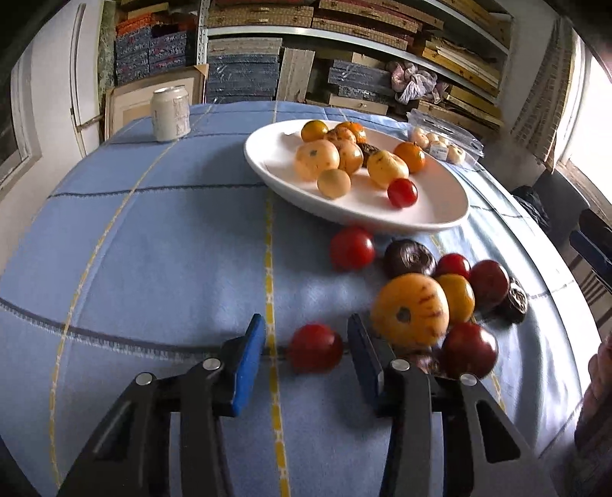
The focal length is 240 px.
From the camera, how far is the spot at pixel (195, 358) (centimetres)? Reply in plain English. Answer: The estimated depth of the spot at pixel (195, 358) from the camera is 11.2 centimetres.
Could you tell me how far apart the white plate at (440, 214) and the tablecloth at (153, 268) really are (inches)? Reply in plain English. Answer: As the crow flies, the white plate at (440, 214) to the tablecloth at (153, 268) is 10.5 inches.
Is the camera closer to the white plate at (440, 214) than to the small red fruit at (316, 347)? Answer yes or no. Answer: No.
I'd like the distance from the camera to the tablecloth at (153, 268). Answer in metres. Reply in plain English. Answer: From the lens, the tablecloth at (153, 268) is about 0.145 metres away.
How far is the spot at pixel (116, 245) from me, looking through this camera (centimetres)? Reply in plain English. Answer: From where the picture was taken, the spot at pixel (116, 245) is about 15.1 centimetres away.
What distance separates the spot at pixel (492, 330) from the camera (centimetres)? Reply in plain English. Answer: In camera coordinates, the spot at pixel (492, 330) has a depth of 14.7 centimetres.
